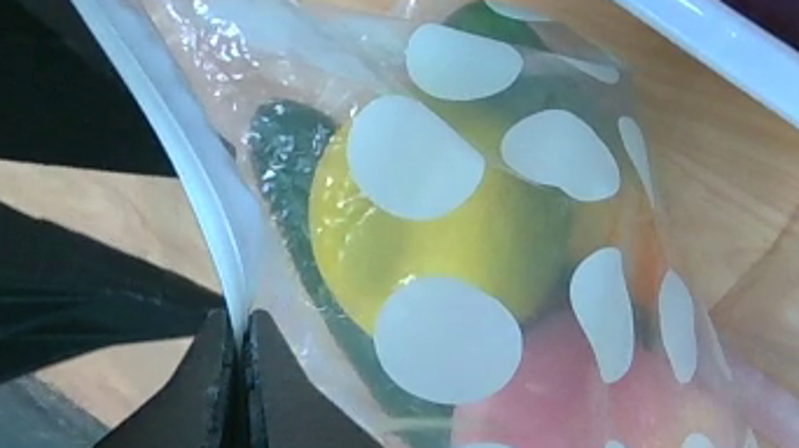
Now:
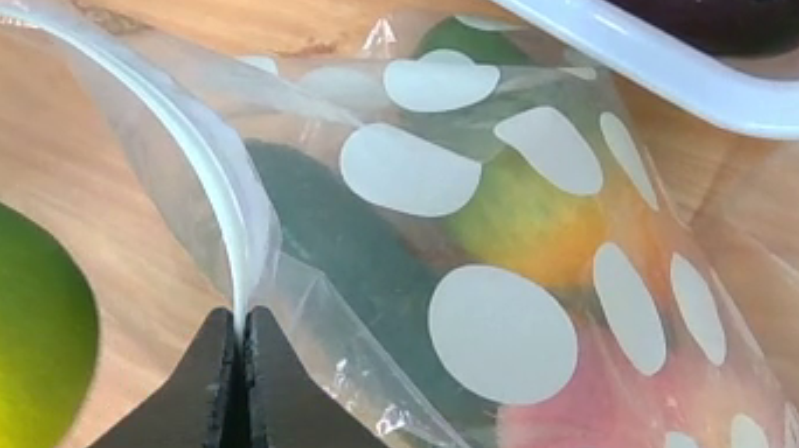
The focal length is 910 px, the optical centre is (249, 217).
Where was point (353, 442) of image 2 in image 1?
on the gripper
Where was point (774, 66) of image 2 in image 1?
out of view
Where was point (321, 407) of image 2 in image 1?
on the gripper
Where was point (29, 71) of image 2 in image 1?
hidden
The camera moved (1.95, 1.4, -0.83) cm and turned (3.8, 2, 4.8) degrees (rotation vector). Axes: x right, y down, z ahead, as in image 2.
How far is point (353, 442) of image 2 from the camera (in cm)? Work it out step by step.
Match in image 1: it moves with the camera, so can't triangulate
Depth by eye ~ 9.2 cm
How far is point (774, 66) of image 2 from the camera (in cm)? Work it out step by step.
Match in image 1: out of view, so can't triangulate
Depth by eye ~ 25.3 cm
